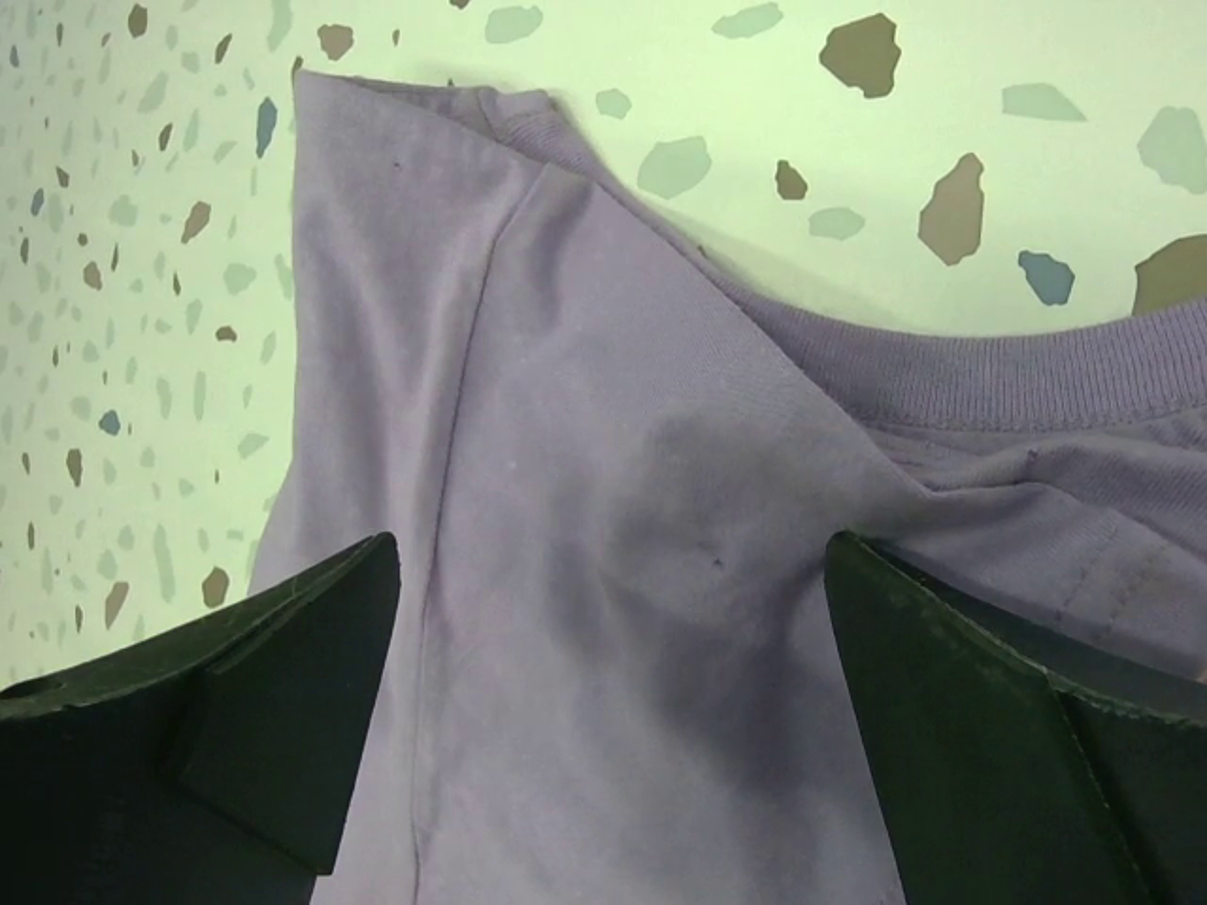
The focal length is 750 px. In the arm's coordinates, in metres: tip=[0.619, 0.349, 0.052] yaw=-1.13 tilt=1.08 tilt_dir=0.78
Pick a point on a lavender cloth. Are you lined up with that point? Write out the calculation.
Lavender cloth: at (613, 451)
Where the gripper would land if lowered vertically: (658, 552)
Offset right in the image ≈ -0.011 m
Offset up in the image ≈ 0.023 m
Image right, in the arm's axes = (cos(yaw), sin(yaw)) = (cos(-1.13), sin(-1.13)) = (0.427, -0.904)
Image up, in the arm's axes = (-sin(yaw), cos(yaw)) = (0.904, 0.427)
Move = offset right * image right + offset up * image up = -0.011 * (0.427, -0.904) + 0.023 * (0.904, 0.427) = (0.016, 0.020) m
New position = tip + move = (0.619, 0.349) + (0.016, 0.020) = (0.635, 0.369) m
Length of the move = sqrt(0.016^2 + 0.020^2) = 0.026 m
Lined up (within 0.02 m)? 0.026 >= 0.02, so no
